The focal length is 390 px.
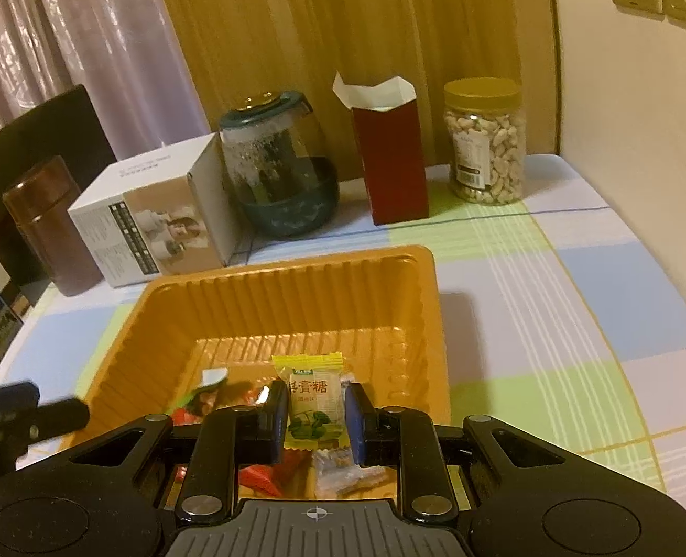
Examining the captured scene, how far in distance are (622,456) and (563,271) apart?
190 millimetres

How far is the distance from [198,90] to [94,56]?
1111mm

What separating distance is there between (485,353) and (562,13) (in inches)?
18.02

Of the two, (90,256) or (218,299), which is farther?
(90,256)

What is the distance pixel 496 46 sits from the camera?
424mm

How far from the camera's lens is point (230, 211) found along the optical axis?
473 mm

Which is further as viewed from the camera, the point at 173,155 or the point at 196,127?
the point at 196,127

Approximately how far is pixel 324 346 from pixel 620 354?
0.254 metres

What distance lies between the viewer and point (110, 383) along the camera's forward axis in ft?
0.890

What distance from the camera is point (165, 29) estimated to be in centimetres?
105.5

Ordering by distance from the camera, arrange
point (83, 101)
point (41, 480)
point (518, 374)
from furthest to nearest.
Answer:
point (83, 101) > point (518, 374) > point (41, 480)

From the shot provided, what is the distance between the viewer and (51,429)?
14.1cm

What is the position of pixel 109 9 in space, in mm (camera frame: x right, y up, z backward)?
(-795, 973, -959)

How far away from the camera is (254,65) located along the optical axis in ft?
1.456

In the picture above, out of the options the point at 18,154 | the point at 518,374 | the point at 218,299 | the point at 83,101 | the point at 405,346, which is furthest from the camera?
the point at 83,101

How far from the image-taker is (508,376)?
27.2cm

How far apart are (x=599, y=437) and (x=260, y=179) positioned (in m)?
0.401

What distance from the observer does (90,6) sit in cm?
94.1

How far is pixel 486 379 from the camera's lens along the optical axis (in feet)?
0.901

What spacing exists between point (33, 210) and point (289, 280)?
0.388m

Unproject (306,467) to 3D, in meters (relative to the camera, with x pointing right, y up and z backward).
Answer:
(-0.023, -0.126, -0.241)

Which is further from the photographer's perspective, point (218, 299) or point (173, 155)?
point (173, 155)

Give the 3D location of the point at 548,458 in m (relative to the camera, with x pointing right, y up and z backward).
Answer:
(0.044, -0.037, -0.069)
